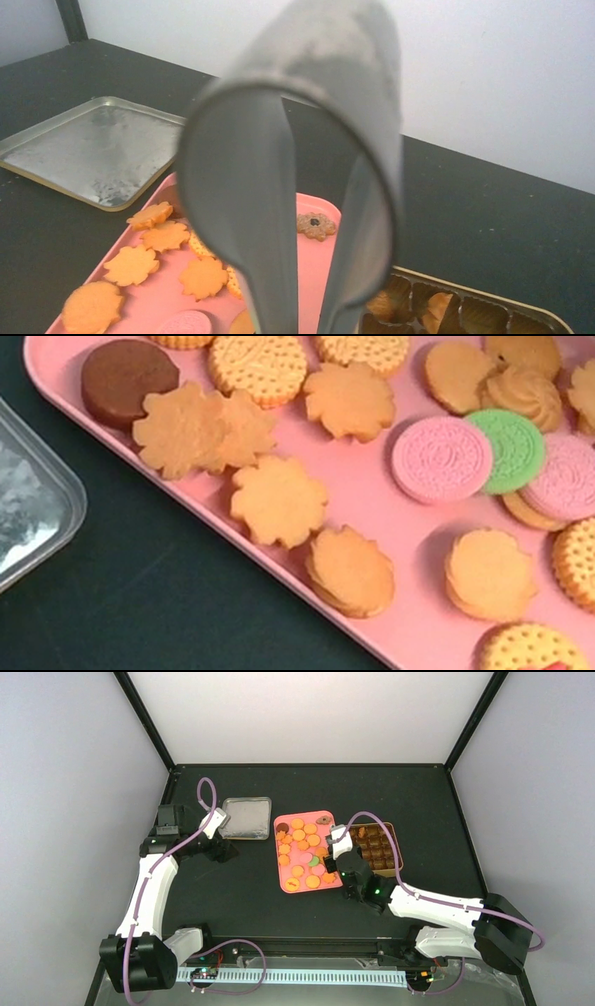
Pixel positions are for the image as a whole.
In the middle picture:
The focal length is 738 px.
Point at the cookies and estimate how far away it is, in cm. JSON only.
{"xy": [278, 360], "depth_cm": 34.9}
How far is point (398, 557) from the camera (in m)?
0.324
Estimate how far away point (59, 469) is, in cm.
31.9
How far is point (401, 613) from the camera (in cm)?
31.3
